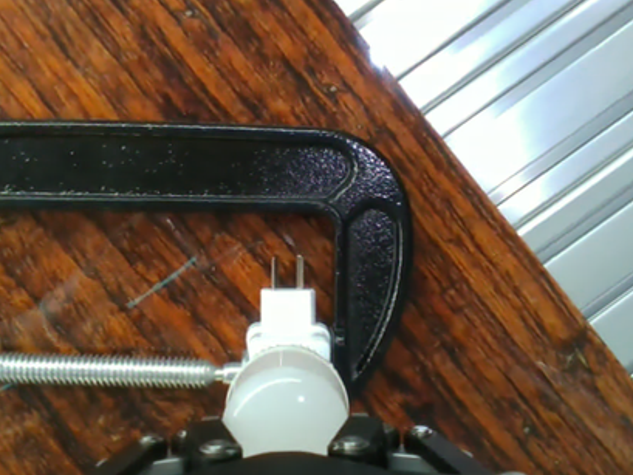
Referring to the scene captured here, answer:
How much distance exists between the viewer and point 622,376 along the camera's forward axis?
383mm

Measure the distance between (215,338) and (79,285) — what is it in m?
0.08

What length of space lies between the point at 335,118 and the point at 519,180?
10.4 centimetres

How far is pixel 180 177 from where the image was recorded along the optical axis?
35.3 centimetres

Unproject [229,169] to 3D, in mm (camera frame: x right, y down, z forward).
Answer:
(-44, -35, 354)

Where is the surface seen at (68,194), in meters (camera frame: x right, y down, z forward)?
(-0.125, -0.022, 0.350)

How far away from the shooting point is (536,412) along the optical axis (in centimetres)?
38.1

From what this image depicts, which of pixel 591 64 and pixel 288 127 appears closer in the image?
pixel 288 127

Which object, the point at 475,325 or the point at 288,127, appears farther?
the point at 475,325

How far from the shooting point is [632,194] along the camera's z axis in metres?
0.38

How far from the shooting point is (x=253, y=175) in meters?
0.35

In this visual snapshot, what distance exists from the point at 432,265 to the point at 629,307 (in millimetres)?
110

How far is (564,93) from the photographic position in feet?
1.24

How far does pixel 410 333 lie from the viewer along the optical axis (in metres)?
0.38

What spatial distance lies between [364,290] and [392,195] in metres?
0.05

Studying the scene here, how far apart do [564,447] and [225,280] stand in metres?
0.20

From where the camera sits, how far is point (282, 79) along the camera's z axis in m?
0.37

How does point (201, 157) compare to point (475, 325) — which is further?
point (475, 325)

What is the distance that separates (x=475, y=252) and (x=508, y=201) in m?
0.03

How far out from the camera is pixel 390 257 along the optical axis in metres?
0.36

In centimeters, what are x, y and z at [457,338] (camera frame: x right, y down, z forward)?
(7.5, 5.4, 37.7)
